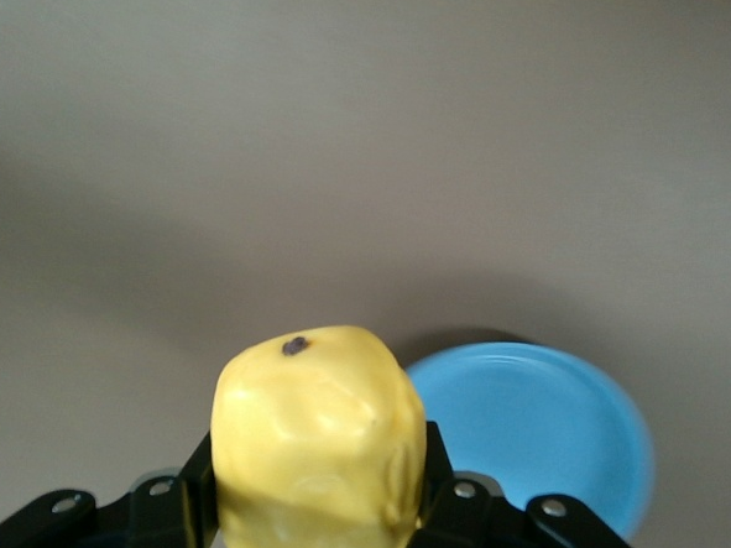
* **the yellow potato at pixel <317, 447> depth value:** 0.111 m
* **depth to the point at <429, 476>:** 0.123 m
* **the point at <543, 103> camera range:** 0.304 m
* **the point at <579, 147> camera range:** 0.308 m
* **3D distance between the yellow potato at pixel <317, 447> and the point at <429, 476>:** 0.032 m
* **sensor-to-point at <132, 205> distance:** 0.336 m
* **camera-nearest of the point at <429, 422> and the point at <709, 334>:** the point at <429, 422>
